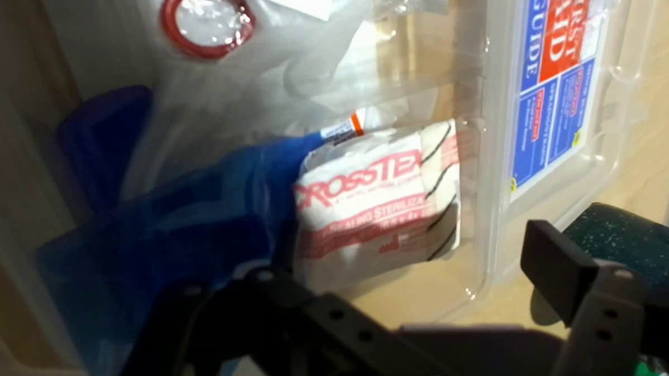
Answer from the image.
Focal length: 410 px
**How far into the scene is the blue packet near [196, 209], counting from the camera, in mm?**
140 mm.

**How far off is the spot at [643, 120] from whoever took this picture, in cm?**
34.0 cm.

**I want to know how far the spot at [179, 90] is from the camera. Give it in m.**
0.143 m.

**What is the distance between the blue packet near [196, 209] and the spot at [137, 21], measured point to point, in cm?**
6.4 cm.

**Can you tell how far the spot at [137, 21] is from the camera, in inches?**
5.2 in.

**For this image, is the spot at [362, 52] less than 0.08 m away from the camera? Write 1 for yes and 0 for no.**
0

